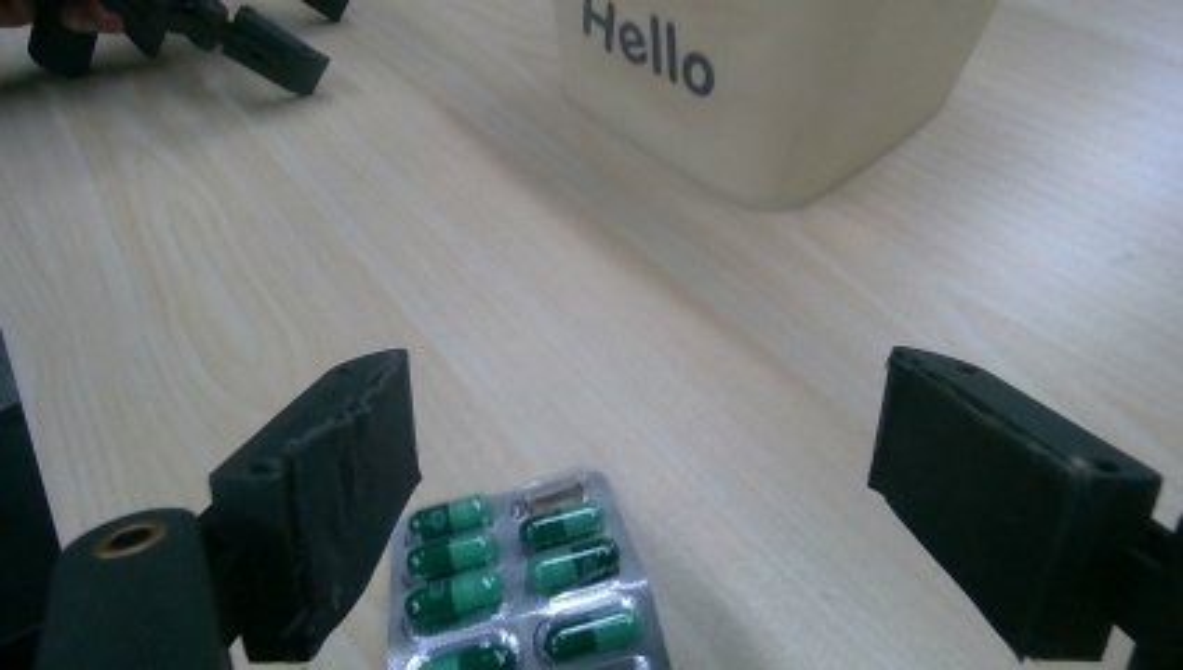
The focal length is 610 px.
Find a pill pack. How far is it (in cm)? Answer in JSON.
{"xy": [520, 584], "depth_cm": 13.8}
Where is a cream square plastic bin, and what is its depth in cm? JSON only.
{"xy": [765, 90], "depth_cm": 19.8}
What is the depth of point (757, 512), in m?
0.162
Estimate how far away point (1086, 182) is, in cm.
24.1
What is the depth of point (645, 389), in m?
0.187
